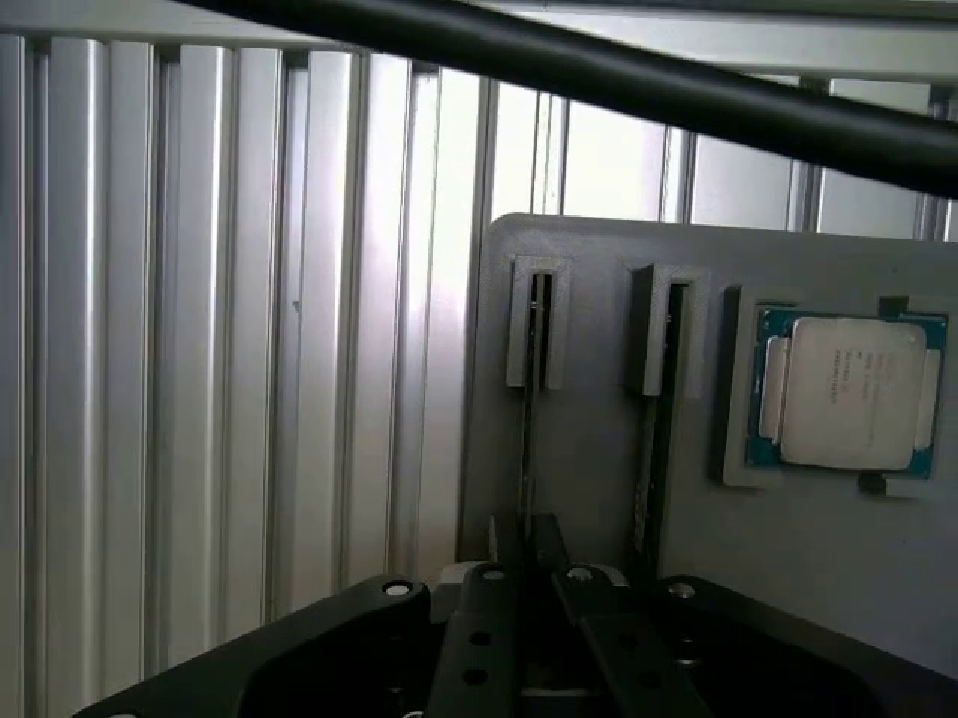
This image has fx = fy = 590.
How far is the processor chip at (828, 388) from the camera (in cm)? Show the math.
Actual size ≈ 5.2 cm
Endpoints: (755, 383), (936, 396)
Size in the image = √((936 − 755)² + (396 − 383)²) = 181 px
Depth = focal length × actual size / size in the image = 590 × 5.2 / 181 = 17.0 cm
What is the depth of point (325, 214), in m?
0.185
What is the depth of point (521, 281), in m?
0.158
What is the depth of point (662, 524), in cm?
16.1
